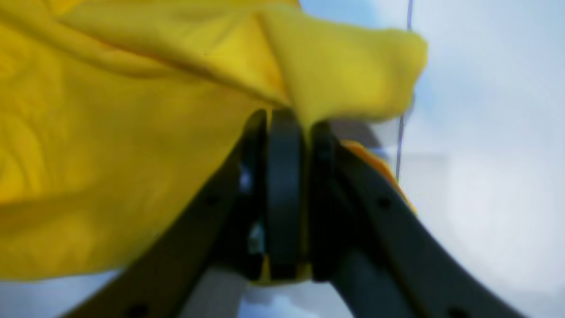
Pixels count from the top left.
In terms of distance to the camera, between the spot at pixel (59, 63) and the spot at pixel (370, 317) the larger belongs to the spot at pixel (59, 63).
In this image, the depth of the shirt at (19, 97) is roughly 185 millimeters.
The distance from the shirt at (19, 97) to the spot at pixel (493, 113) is 216 millimeters.
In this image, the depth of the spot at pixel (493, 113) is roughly 168 millimeters.
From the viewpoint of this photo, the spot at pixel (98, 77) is 174 millimeters away.
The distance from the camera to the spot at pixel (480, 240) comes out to 180 millimeters.
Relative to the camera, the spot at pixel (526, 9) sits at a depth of 157 millimeters.
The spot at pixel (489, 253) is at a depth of 180 millimeters.
